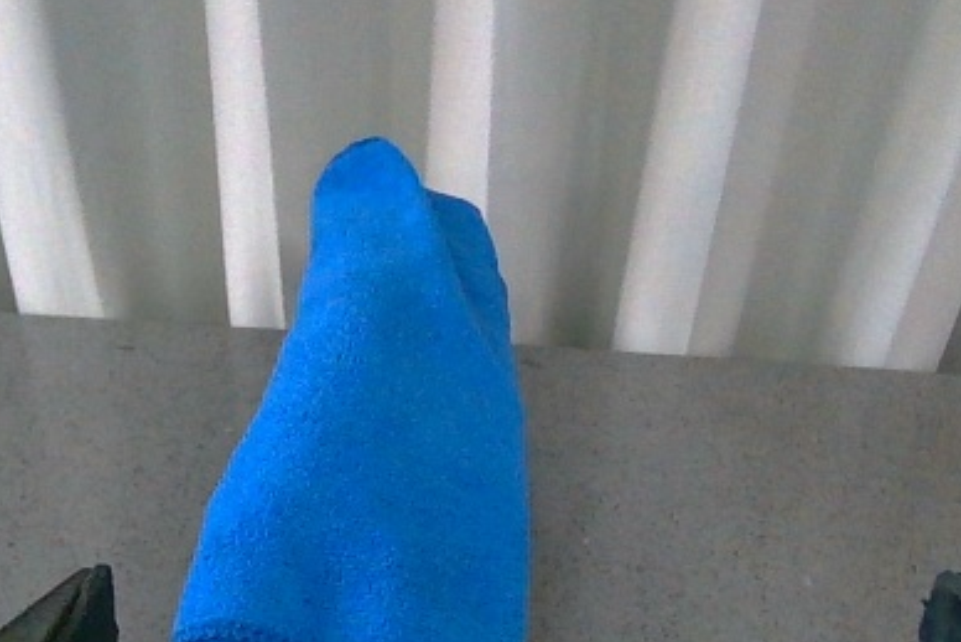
Prompt: Fingertips: closer than 40cm to the blue towel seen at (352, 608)? Answer yes or no.
Response: yes

